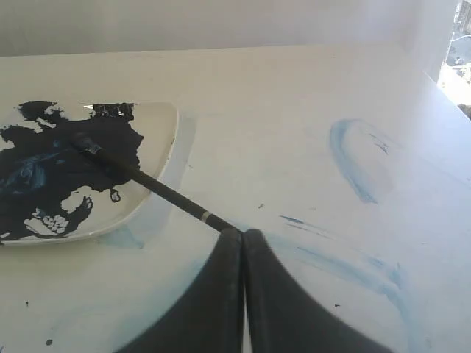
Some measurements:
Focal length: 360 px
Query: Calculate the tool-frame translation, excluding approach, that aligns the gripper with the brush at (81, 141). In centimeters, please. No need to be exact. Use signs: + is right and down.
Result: [-19, 6]
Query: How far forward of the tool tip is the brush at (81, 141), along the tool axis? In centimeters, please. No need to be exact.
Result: 33
